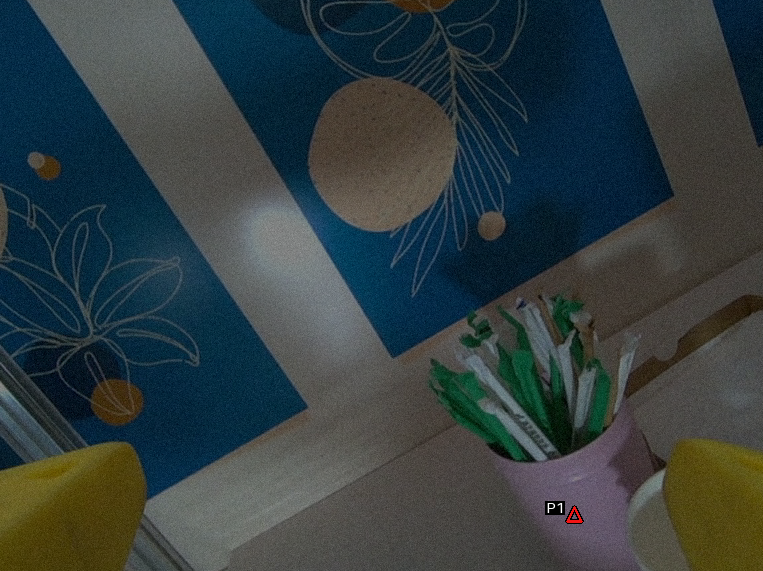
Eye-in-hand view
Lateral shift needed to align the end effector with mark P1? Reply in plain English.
Measured left/right from the fingertips, mark P1 sits 122 mm to the right.
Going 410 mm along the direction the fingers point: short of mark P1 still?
no
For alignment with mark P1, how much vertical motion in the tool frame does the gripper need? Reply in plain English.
Measured in the wrist cam image, mark P1's vertical distance from the end effector's aim line is 236 mm down.
